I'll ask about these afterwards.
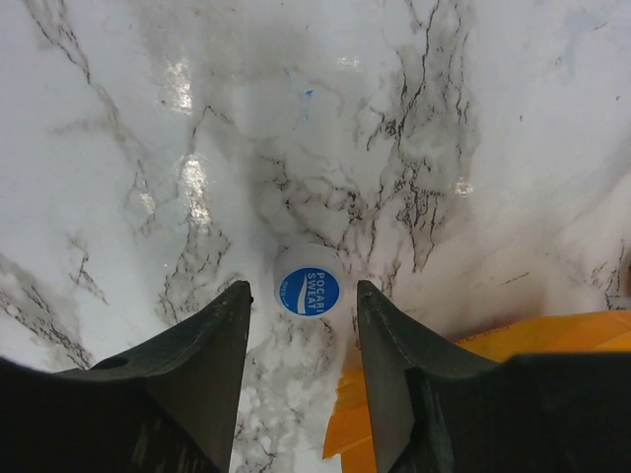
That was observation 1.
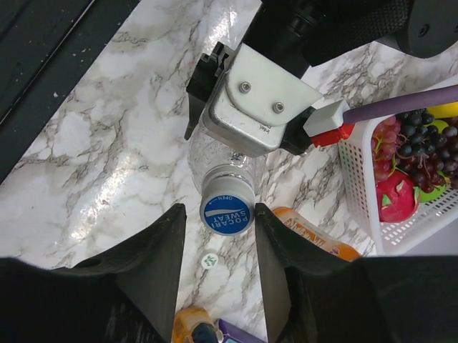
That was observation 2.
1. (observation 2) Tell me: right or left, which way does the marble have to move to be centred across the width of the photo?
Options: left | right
right
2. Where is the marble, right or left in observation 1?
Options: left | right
right
